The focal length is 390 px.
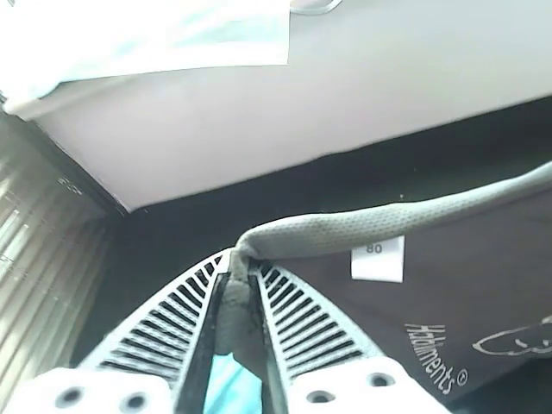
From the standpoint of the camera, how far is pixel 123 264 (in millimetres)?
712

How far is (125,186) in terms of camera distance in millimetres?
716

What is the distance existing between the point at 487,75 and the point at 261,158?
34.9 centimetres

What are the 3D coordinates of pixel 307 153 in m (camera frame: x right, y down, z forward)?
(0.068, -0.080, 0.649)

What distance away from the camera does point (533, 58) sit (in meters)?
0.524

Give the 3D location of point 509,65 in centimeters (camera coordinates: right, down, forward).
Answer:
(32.9, -18.5, 53.3)

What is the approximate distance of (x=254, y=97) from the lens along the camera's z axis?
581 millimetres

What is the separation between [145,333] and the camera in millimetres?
93

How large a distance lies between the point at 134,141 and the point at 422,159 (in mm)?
455

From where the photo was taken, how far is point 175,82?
56.9 cm

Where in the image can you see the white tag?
(378,260)

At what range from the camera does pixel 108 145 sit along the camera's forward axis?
2.138ft

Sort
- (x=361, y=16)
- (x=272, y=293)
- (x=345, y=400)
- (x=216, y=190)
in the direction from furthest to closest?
(x=216, y=190), (x=361, y=16), (x=272, y=293), (x=345, y=400)

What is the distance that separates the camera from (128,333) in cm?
9.2

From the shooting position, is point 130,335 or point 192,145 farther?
point 192,145

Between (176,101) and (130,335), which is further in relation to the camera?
(176,101)

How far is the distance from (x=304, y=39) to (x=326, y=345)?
49.5cm

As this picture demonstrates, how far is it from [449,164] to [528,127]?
11.7cm
